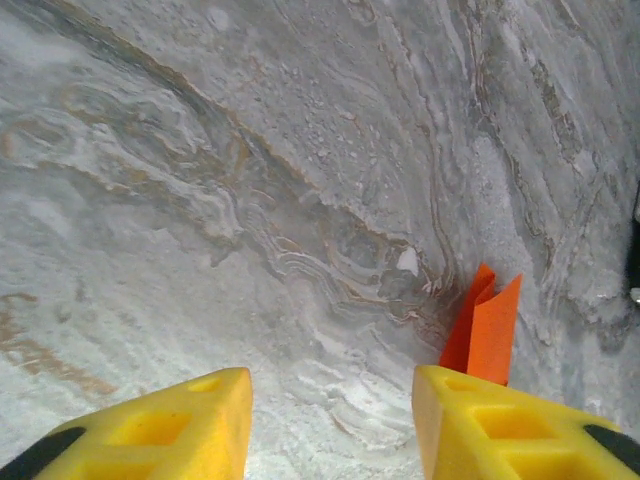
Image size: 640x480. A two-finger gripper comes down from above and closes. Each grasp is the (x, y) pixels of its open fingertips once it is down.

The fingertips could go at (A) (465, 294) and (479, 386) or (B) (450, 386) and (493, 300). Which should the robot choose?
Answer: A

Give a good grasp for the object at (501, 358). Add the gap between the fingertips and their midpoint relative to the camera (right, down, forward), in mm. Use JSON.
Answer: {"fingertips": [[476, 383], [496, 273]], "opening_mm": 90, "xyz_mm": [131, 70, 317]}

